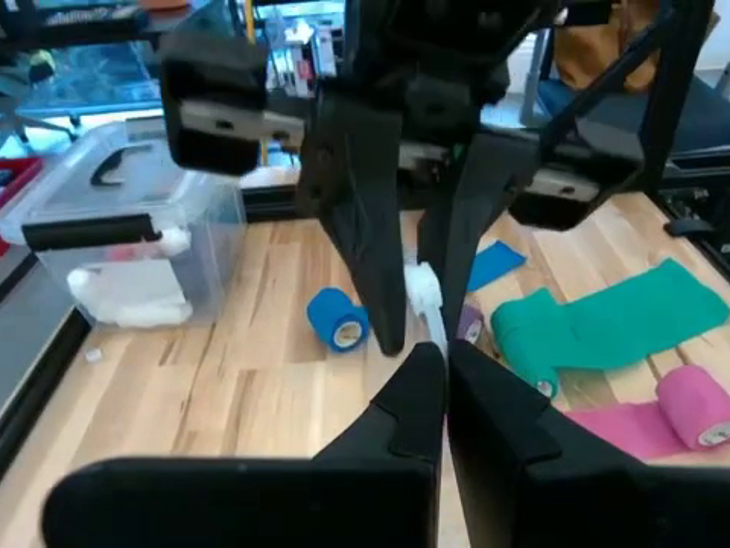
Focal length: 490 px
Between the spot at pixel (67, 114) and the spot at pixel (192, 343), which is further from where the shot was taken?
the spot at pixel (67, 114)
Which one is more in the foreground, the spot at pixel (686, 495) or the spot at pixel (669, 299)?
the spot at pixel (686, 495)
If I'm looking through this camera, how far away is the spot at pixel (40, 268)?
about 225.3 centimeters
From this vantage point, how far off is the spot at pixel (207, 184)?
about 51.4 centimeters
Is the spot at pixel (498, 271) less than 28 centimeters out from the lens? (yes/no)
no
